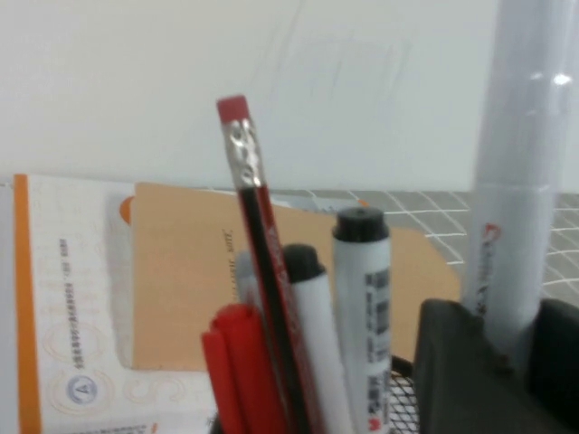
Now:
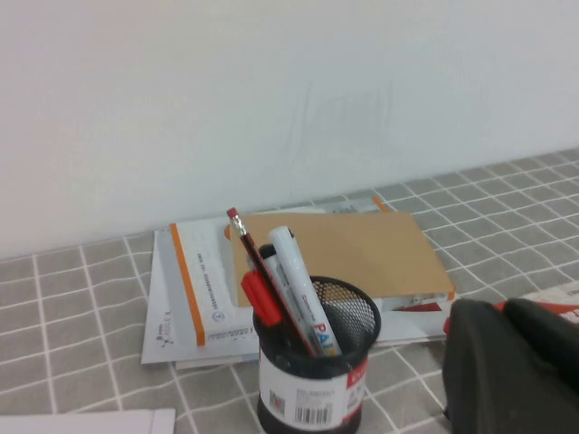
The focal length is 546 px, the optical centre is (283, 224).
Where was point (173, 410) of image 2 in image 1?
out of view
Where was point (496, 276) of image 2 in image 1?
hidden
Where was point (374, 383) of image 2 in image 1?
out of view
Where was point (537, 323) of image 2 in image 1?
on the gripper
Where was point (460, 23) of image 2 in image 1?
out of view
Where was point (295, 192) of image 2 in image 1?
hidden
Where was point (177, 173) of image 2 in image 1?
[50, 82]
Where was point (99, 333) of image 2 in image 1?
out of view
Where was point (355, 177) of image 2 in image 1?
[332, 167]
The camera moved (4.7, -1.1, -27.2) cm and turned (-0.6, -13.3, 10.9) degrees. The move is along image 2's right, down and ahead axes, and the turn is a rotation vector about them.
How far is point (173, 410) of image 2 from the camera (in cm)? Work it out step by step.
Match in image 1: out of view, so can't triangulate
Depth ≈ 44.0 cm
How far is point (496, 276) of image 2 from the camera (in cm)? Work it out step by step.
Match in image 1: hidden, so can't triangulate
Depth ≈ 59.7 cm
